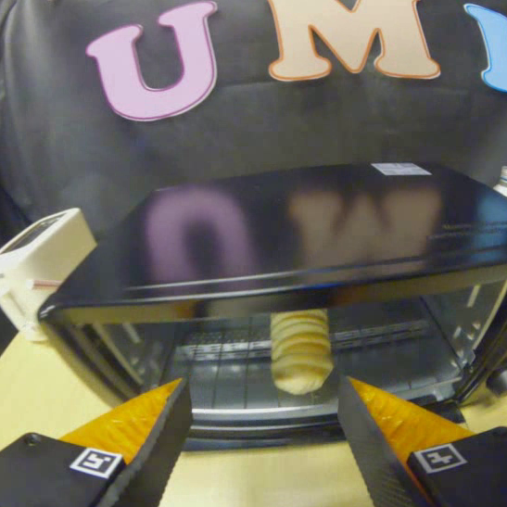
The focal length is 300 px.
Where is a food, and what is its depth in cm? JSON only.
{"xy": [302, 348], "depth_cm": 19.8}
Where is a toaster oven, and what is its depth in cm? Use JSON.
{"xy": [385, 242], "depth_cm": 13.7}
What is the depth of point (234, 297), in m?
0.117
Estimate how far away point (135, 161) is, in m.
0.559
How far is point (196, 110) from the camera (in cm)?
49.7
